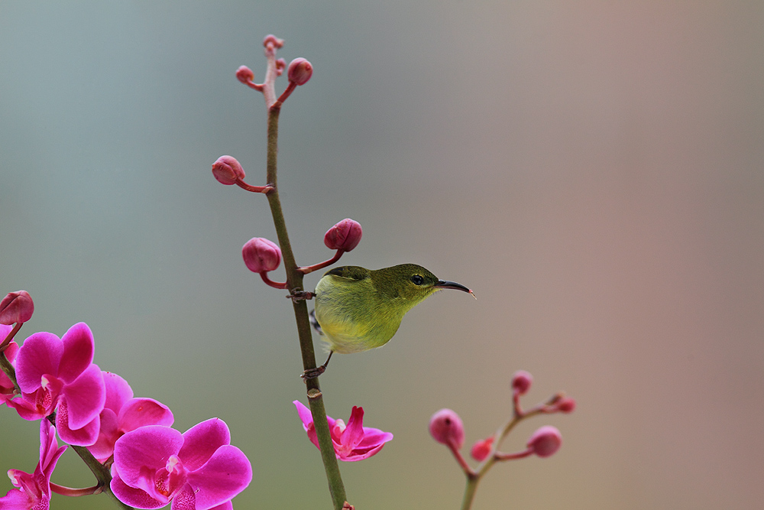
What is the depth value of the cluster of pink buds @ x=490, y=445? 33.4 centimetres.
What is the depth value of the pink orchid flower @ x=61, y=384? 34.4 centimetres.
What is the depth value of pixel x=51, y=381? 34.1 centimetres.
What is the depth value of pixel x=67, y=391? 34.3 centimetres.
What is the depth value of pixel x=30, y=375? 34.2 centimetres.
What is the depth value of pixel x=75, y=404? 34.1 centimetres.
